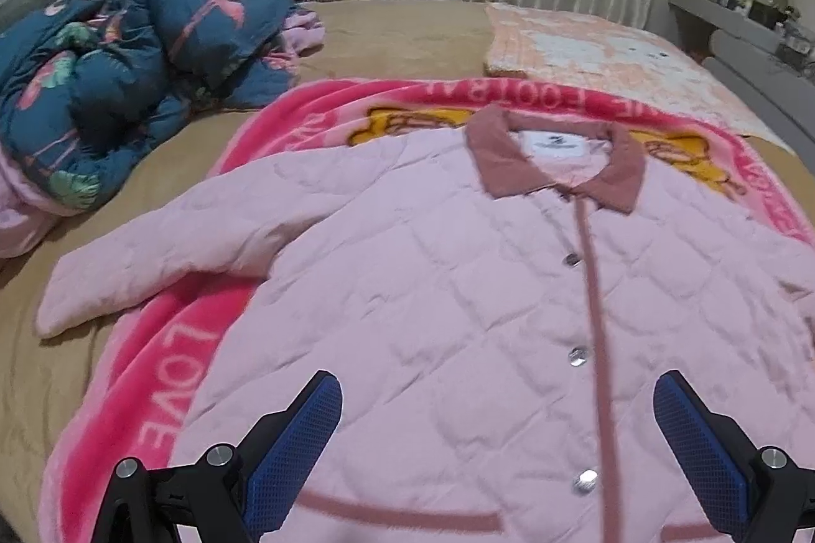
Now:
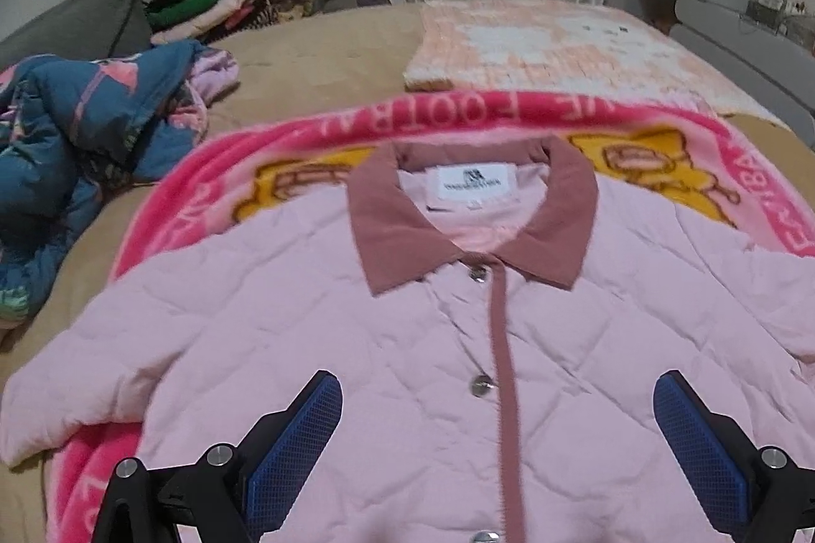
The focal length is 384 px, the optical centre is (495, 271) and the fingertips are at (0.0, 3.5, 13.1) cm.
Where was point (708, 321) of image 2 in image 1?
[722, 249]
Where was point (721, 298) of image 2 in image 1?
[730, 240]
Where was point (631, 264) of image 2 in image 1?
[668, 209]
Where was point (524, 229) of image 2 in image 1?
[597, 176]
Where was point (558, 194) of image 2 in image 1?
[621, 157]
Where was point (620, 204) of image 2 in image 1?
[660, 174]
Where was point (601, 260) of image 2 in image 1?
[648, 203]
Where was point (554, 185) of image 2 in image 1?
[616, 152]
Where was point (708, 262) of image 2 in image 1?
[720, 218]
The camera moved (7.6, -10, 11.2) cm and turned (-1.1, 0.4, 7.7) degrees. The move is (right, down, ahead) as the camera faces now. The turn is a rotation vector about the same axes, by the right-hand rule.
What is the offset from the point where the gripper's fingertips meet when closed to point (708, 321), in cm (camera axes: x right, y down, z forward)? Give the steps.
Match in image 1: (722, 249)
Lens distortion: too large to triangulate
Depth by eye ≈ 26.1 cm
Right of the camera ≈ 16.5 cm
Down from the camera ≈ 3.9 cm
Offset = (right, down, depth) - fingertips = (16.5, 3.9, 26.1) - (0.0, 3.5, 13.1) = (16.5, 0.4, 13.0) cm
If I closed now, would that point be between the fingertips? no
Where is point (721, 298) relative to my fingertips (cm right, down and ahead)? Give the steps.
Match in image 1: (730, 240)
Lens distortion: too large to triangulate
Depth by eye ≈ 27.1 cm
Right of the camera ≈ 18.3 cm
Down from the camera ≈ 2.3 cm
Offset = (right, down, depth) - fingertips = (18.3, 2.3, 27.1) - (0.0, 3.5, 13.1) = (18.3, -1.2, 14.0) cm
If I closed now, would that point be between the fingertips? no
